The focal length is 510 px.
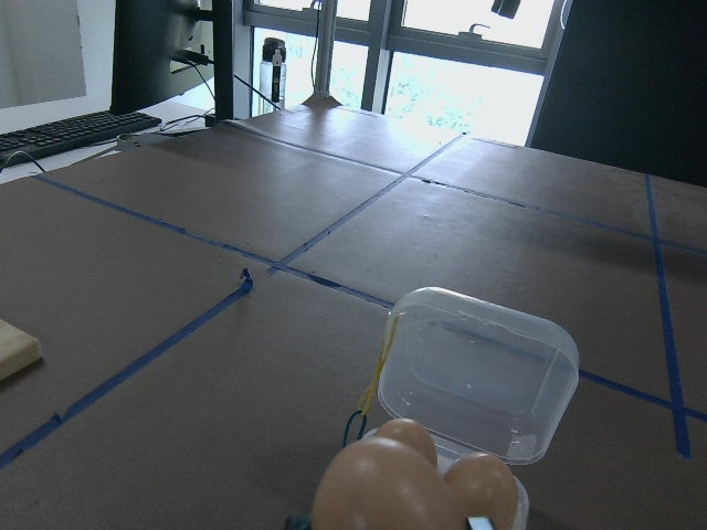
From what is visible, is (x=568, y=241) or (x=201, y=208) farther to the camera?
(x=568, y=241)

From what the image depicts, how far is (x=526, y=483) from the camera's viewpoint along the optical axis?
0.344 meters

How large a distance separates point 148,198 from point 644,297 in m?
0.631

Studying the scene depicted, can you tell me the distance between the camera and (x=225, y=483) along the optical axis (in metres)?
0.318

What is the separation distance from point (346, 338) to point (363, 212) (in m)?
0.299

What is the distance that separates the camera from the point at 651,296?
1.981ft

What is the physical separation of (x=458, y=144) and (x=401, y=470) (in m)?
1.056

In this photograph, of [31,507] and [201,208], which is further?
[201,208]

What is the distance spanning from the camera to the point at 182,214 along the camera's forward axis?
2.137ft

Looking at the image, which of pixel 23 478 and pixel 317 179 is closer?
pixel 23 478

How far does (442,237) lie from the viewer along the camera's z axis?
680 millimetres

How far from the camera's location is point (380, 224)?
27.43 inches

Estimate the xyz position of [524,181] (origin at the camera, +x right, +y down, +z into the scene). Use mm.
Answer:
(315, -160, 951)

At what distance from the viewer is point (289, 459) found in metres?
0.338

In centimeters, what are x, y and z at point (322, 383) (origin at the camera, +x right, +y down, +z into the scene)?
(-2.5, 9.2, 40.6)

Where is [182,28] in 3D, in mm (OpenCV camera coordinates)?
(-336, -472, 1008)

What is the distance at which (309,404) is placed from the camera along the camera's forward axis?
385 millimetres

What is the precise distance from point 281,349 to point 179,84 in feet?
2.696

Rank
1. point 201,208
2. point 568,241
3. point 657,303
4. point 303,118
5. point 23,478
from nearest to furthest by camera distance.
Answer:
point 23,478
point 657,303
point 201,208
point 568,241
point 303,118

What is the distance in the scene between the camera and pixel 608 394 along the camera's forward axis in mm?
436

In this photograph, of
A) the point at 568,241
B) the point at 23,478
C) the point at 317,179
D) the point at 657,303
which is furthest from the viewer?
the point at 317,179

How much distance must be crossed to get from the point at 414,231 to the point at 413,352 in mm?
409
